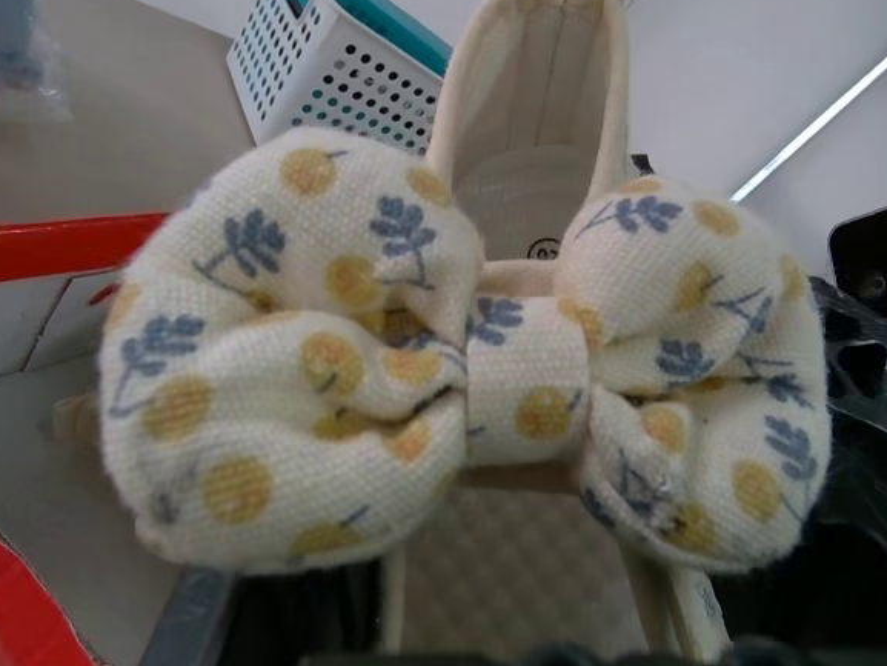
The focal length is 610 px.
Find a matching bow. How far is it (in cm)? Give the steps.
Location: (318, 351)
Edge pixels: (101, 351), (821, 348)
Span in the image = sqrt((821 - 101)^2 + (351 - 348)^2) = 720 px
Real span: about 6.9 cm
Distance = focal length * real span / span in the image = 610 * 6.9 / 720 = 5.8 cm
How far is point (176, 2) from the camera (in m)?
0.57
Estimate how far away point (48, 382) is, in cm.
24.3
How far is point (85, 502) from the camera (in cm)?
22.9
